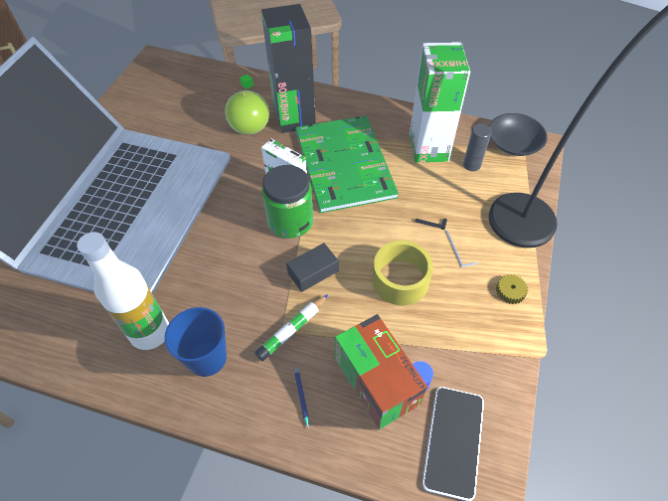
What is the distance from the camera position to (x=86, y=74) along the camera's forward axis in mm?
2457

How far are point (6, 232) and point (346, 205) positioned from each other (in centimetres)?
54.4

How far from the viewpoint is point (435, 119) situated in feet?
3.033

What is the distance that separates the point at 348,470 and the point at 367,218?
1.377 ft

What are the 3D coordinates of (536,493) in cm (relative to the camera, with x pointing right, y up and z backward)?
(55.2, -66.2, -143.6)

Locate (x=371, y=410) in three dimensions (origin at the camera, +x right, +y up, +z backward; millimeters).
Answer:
(51, -215, -719)

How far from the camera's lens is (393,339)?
0.724 m

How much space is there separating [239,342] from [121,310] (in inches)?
7.02

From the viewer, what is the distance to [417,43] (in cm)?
258.7

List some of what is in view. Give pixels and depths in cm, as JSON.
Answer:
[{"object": "jar", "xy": [287, 201], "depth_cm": 83.2}, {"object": "box", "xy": [379, 371], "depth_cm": 69.9}, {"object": "phone", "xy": [453, 444], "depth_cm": 70.9}]

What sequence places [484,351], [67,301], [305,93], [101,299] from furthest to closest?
1. [305,93]
2. [67,301]
3. [484,351]
4. [101,299]

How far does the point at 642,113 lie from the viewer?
2.297 m

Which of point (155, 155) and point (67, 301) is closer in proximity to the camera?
point (67, 301)

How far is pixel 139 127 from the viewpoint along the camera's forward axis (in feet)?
3.513

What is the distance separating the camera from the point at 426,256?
832 mm

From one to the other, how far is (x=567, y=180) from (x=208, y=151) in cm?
157.4

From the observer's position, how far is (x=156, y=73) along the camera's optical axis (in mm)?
1167

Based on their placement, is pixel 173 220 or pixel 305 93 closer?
pixel 173 220
